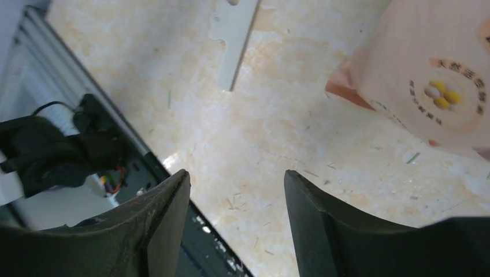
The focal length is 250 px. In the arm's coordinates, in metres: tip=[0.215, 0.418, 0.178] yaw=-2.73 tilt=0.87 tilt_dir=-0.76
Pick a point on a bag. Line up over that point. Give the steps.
Bag: at (414, 76)
Spot straight below the gripper: (295, 147)
Gap right in the image ≈ 0.088 m
Gap up in the image ≈ 0.055 m
Image right, in the arm's axes = (cos(yaw), sin(yaw)) = (cos(-2.73), sin(-2.73)) = (-0.916, -0.400)
Image up, in the arm's axes = (-sin(yaw), cos(yaw)) = (0.400, -0.916)
Move = gap right × image right + gap up × image up = 0.088 × (-0.916, -0.400) + 0.055 × (0.400, -0.916) = (-0.059, -0.086) m
Goal = tip + move = (0.215, 0.418) + (-0.059, -0.086) = (0.156, 0.332) m
Distance to move = √((-0.059)² + (-0.086)²) = 0.104 m
Already lined up (within 0.02 m)? 0.104 ≥ 0.02, so no
